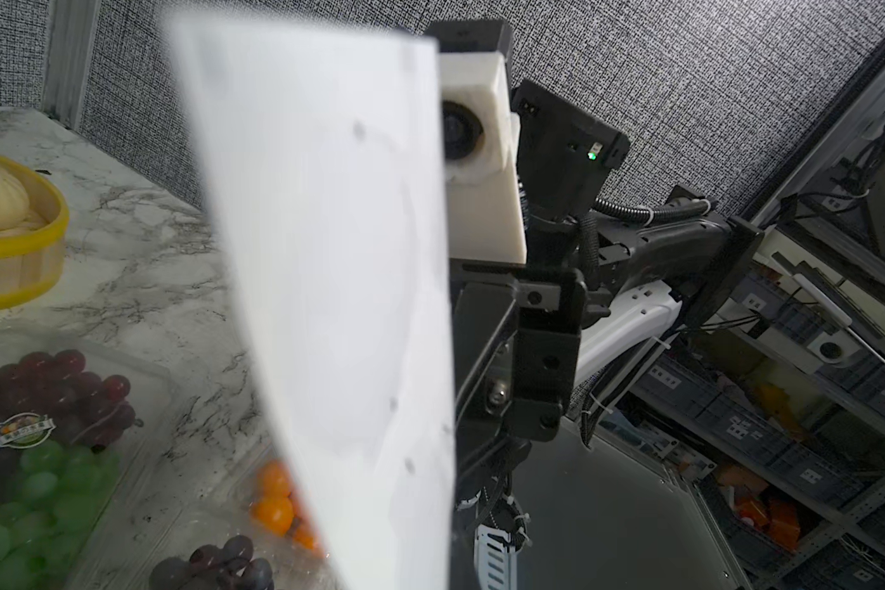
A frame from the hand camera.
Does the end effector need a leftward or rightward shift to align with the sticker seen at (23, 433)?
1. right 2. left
2
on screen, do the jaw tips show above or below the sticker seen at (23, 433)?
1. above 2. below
2
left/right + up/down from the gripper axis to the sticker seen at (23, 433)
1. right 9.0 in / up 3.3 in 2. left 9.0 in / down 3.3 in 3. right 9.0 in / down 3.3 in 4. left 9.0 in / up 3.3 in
2
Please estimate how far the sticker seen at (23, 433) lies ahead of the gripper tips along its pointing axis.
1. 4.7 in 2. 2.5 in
1
